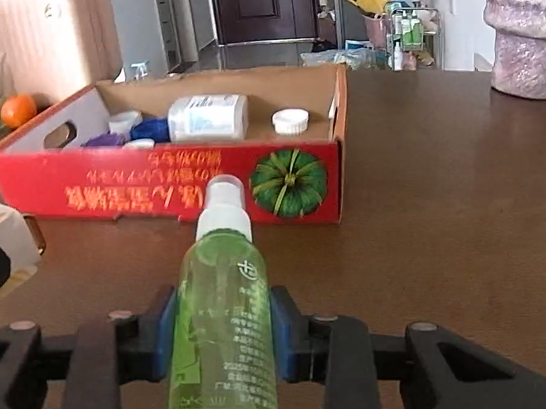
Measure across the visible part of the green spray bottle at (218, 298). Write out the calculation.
True size ≈ 2.6 cm
Opposite edges: (178, 298), (269, 298)
Size in the image = 269 − 178 = 91 px
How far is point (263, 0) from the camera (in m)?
4.546
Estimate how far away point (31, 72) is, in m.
0.713
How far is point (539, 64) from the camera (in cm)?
49.6
